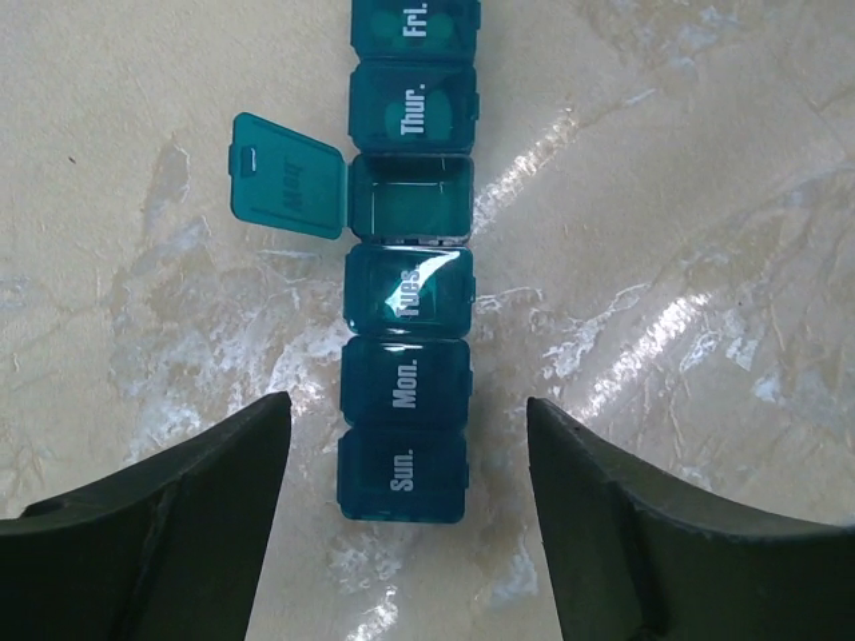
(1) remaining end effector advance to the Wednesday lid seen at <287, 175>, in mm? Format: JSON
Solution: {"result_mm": 46}
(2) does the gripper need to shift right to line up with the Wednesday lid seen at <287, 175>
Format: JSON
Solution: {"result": false}
